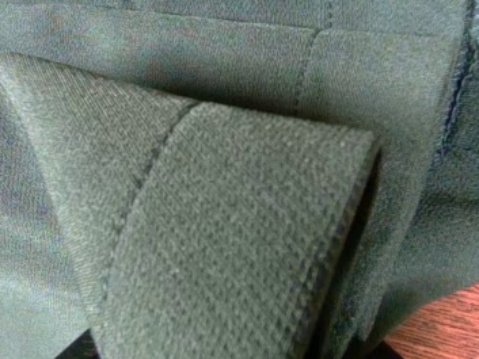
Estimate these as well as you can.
**What vertical jog, in the tool frame, puts the fingertips in line with the dark green garment located at x=470, y=80 in centimetres? Spell it out.**
Up five centimetres.

**Is the dark green garment located at x=470, y=80 on the left or right of the gripper as seen in the photo?**
Right.

